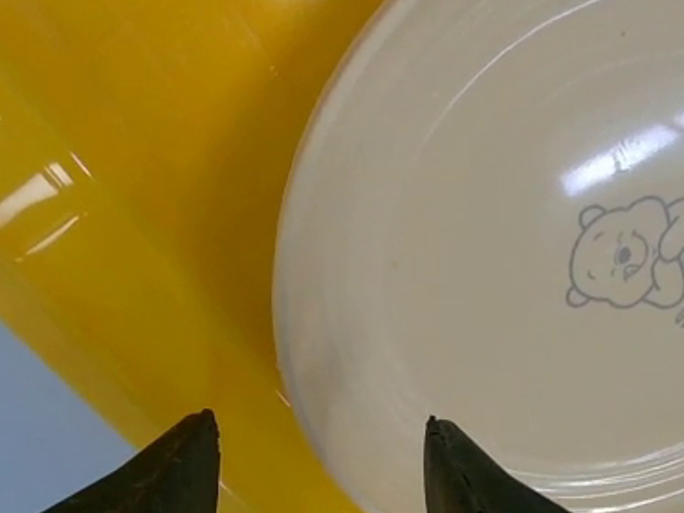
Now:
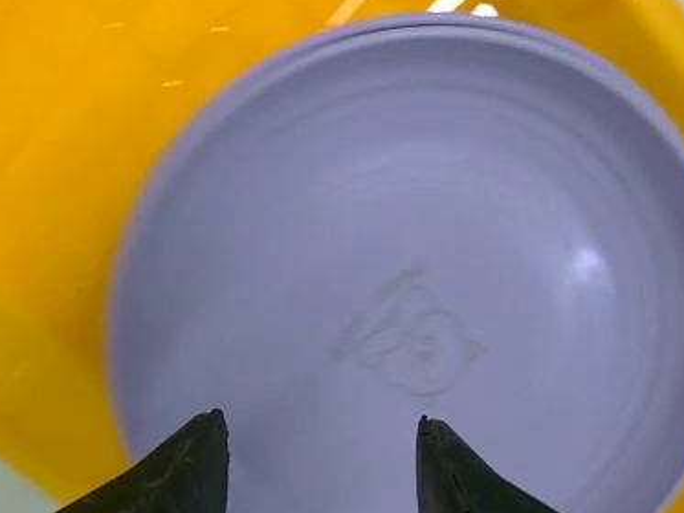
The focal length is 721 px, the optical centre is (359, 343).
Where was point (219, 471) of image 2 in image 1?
on the gripper
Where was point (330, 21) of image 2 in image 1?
out of view
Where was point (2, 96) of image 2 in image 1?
out of view
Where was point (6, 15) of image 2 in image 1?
out of view
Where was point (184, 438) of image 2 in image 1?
on the gripper
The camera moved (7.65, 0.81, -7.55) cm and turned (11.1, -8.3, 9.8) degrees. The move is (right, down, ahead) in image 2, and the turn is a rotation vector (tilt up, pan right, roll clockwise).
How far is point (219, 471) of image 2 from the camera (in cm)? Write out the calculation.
In image 1: it moves with the camera, so can't triangulate
Estimated depth ~ 13.6 cm
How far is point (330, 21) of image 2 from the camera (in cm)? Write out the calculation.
In image 1: out of view, so can't triangulate
Estimated depth ~ 25.4 cm
